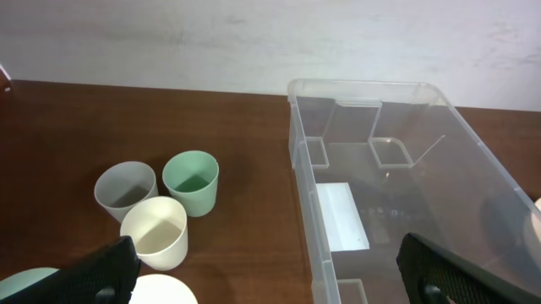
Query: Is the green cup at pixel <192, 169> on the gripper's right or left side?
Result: left
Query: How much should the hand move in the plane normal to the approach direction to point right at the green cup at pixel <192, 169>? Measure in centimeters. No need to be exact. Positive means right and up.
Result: (-12, -14)
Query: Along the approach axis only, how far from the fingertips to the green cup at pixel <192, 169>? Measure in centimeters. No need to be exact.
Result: 30
